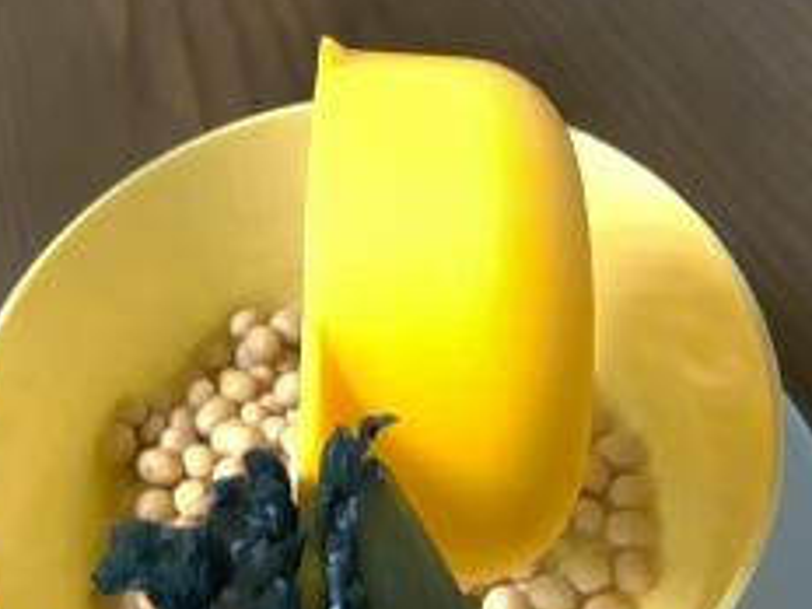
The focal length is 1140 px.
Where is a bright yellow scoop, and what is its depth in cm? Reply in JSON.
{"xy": [449, 278], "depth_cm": 11.2}
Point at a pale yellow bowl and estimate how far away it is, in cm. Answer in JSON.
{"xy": [180, 250], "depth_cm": 21.1}
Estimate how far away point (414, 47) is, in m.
0.345
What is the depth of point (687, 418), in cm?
17.4
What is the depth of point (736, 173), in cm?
28.7
